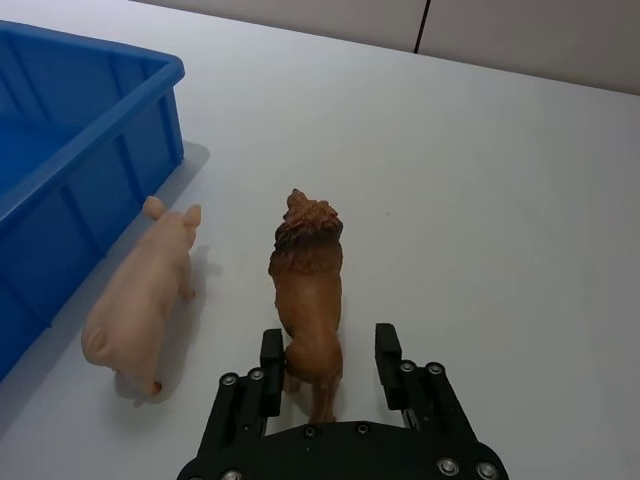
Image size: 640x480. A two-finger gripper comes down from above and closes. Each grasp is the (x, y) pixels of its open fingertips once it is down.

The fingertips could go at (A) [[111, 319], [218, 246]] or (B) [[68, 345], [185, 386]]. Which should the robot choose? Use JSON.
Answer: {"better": "B", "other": "finger_hits_object"}

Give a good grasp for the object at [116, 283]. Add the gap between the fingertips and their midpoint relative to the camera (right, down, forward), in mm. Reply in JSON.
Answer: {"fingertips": [[98, 290], [220, 317]], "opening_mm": 62, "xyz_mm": [-76, 30, 187]}

